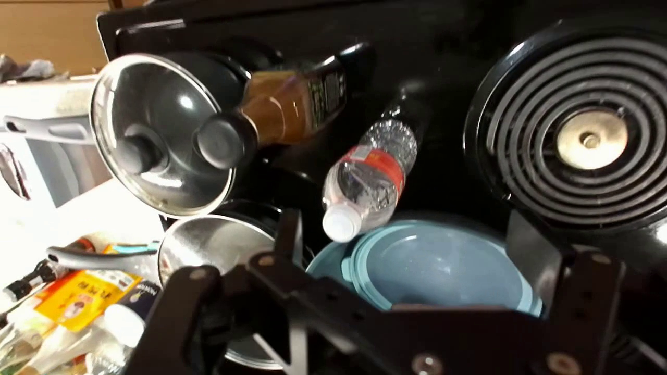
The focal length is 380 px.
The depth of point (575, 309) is 8.8cm.
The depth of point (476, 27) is 38.8cm.
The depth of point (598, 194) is 41.0cm.
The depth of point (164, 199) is 49.6cm.
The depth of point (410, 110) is 44.5cm.
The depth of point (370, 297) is 51.5cm.
